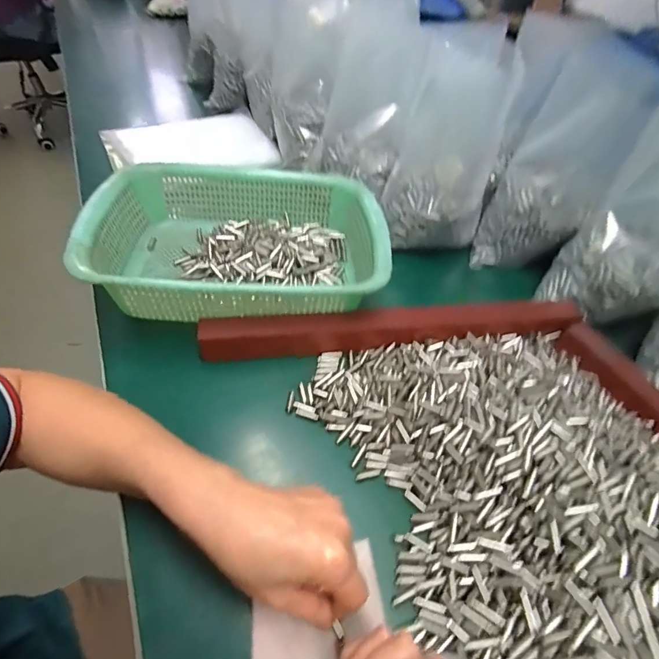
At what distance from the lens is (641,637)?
0.21 meters

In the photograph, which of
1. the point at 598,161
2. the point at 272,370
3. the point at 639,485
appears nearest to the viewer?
the point at 639,485

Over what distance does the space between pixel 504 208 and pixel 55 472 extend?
0.54 meters

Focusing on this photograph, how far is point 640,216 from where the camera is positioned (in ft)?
1.31

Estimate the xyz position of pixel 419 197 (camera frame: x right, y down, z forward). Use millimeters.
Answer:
(108, -160, 461)

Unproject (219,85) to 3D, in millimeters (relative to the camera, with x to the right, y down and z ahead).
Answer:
(-218, -477, 751)

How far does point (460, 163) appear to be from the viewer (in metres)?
0.46

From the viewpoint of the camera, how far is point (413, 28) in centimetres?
49.2

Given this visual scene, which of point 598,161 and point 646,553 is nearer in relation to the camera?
point 646,553

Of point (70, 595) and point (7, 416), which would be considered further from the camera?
point (70, 595)

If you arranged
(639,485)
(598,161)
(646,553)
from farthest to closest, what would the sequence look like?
(598,161)
(639,485)
(646,553)

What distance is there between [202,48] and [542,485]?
908 millimetres

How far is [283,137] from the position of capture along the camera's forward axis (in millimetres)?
634

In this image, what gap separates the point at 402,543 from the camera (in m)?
0.28

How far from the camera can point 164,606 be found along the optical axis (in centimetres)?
24.1

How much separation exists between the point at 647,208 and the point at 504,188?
15.7 cm

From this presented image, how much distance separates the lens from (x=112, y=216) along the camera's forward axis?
1.322 ft

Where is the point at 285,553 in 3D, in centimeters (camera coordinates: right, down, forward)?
(-2.5, 12.4, 20.2)

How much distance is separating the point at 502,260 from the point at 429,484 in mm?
329

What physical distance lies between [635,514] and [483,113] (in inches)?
15.83

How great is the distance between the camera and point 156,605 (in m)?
0.24

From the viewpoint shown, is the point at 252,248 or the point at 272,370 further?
the point at 252,248

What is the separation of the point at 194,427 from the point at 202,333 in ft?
0.32
